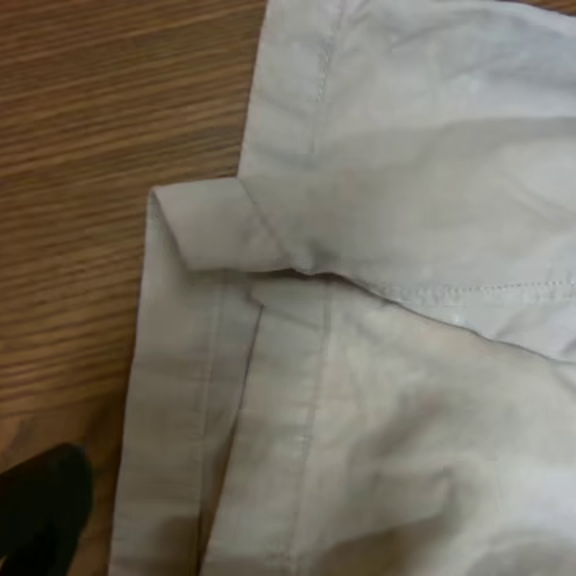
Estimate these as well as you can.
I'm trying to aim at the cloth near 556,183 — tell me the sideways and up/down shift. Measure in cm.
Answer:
8.7 cm to the right, then 1.9 cm up.
